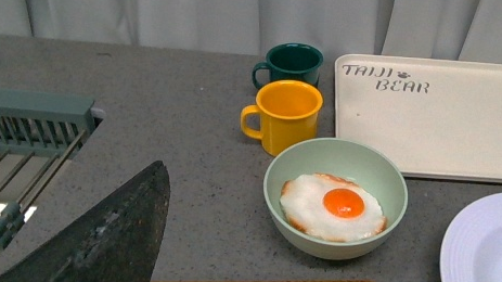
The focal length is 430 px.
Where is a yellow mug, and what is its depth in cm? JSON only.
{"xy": [288, 105], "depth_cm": 54.0}
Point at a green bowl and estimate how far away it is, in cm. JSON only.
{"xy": [334, 156], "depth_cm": 46.6}
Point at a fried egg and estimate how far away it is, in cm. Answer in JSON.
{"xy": [326, 206], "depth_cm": 42.5}
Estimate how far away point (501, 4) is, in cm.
65.0
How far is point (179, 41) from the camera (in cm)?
74.2
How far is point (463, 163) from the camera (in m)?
0.529
